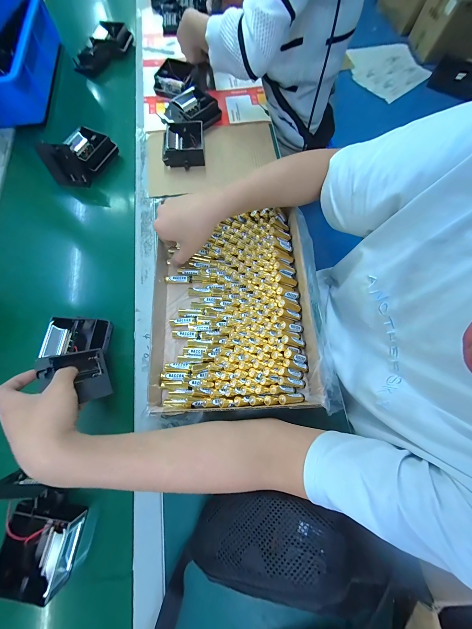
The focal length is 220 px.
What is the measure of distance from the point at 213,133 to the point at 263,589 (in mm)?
802

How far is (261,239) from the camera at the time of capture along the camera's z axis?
418 mm

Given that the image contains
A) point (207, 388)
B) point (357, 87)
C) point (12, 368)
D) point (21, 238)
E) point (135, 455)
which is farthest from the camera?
point (357, 87)

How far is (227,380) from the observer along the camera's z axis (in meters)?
0.343

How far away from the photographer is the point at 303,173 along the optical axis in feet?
1.246

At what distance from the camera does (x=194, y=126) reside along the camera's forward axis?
50.5 cm

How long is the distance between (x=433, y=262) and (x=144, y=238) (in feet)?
1.523

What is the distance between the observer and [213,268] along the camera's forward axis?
41.2cm

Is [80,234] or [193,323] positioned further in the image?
[80,234]

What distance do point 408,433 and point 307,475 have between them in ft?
0.379

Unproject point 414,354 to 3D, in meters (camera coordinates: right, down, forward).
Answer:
(0.192, 0.044, 0.240)

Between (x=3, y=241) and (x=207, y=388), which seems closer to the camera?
(x=207, y=388)

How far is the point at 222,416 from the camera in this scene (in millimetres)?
332

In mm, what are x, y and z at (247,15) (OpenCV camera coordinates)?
(19, -536, 400)

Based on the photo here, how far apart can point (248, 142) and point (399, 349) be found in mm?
557

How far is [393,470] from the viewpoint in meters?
0.209

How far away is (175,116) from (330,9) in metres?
0.389

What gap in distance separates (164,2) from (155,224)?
905 mm

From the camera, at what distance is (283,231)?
431mm

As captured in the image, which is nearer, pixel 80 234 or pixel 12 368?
pixel 12 368

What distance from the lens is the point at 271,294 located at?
38.7 cm

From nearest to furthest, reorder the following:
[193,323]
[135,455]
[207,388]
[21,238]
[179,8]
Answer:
1. [135,455]
2. [207,388]
3. [193,323]
4. [21,238]
5. [179,8]

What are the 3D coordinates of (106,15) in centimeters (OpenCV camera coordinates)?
(-78.5, -180.4, 134.0)
